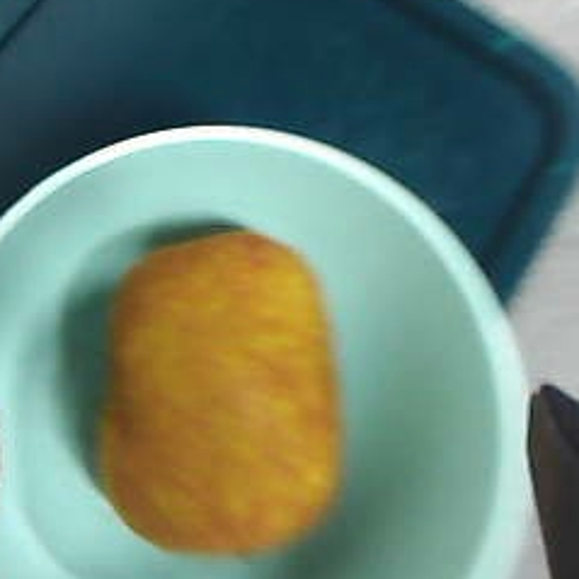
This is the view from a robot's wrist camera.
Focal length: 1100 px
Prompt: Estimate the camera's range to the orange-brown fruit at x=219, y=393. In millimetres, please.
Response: Depth: 231 mm.

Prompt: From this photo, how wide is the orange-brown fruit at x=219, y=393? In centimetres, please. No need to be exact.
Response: About 5 cm.

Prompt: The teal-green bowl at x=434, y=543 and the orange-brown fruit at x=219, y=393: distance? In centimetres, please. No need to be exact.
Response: ~5 cm

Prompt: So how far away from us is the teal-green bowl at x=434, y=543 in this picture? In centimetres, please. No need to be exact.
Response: It's roughly 23 cm from the lens.

